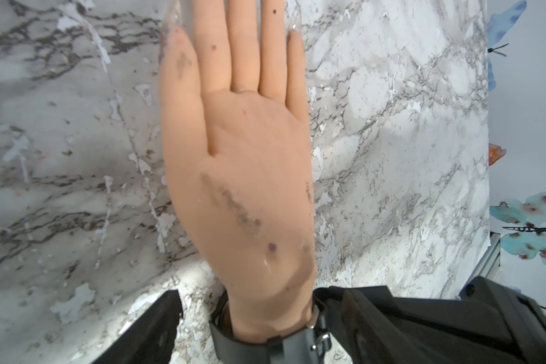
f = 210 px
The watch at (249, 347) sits 0.025 meters from the gripper's fingertips.
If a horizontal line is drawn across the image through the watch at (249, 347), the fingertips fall above it.
